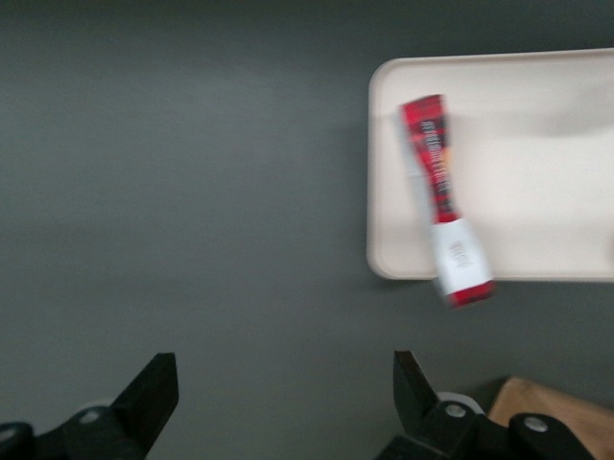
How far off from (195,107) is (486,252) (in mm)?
412

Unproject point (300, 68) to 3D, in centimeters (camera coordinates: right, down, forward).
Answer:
(-1.1, -20.0, 44.5)

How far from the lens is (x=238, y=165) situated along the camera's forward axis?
0.478m

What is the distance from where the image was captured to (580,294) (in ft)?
1.546

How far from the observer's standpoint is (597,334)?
0.480m

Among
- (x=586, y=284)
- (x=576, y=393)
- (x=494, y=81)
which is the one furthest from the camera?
(x=576, y=393)

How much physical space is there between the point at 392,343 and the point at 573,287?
0.786ft

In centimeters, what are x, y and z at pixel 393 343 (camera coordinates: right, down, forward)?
(11.6, 14.9, 51.1)

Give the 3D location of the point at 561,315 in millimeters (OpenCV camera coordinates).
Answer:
(327, 105, 479)

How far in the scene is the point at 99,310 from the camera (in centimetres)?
54.6

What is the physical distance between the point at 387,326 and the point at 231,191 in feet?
0.907

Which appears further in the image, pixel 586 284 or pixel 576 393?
pixel 576 393

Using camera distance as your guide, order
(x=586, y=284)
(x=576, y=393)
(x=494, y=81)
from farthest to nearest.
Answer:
1. (x=576, y=393)
2. (x=586, y=284)
3. (x=494, y=81)

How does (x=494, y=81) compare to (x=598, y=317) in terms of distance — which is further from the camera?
(x=598, y=317)

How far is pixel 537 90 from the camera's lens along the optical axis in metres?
0.424

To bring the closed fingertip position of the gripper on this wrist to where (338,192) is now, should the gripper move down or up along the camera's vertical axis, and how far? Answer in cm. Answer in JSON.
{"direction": "up", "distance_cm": 10.7}

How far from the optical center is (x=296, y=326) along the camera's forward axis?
1.704 ft

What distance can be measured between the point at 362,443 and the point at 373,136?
44.1 cm

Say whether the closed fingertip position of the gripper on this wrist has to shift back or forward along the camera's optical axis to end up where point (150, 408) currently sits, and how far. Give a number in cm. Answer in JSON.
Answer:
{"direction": "back", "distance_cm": 4.0}

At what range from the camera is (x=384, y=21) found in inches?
16.74

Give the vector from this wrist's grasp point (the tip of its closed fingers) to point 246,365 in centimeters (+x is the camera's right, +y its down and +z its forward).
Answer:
(-8.0, 13.8, 37.7)

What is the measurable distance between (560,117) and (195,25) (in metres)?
0.445

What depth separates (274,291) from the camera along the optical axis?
511 mm

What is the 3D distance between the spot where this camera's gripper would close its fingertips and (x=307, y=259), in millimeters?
334

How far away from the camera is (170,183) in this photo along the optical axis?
0.492 metres

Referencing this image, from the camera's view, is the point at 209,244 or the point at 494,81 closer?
the point at 494,81

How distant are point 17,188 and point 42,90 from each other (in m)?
0.141
